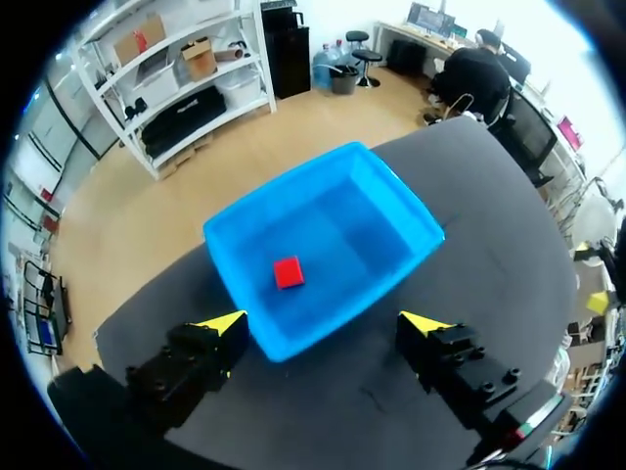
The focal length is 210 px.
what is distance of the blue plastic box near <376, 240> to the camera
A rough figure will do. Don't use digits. Twenty-seven centimetres
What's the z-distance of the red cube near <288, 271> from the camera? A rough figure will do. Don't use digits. Twenty-two centimetres
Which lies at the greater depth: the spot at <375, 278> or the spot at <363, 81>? The spot at <363, 81>
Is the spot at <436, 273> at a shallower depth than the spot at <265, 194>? No
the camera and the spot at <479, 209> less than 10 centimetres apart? No
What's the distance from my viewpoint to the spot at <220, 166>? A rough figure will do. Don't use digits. One hundred twenty-one centimetres
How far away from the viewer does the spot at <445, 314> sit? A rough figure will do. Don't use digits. Twenty-four centimetres
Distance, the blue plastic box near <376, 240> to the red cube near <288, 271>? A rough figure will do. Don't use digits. Thirteen centimetres
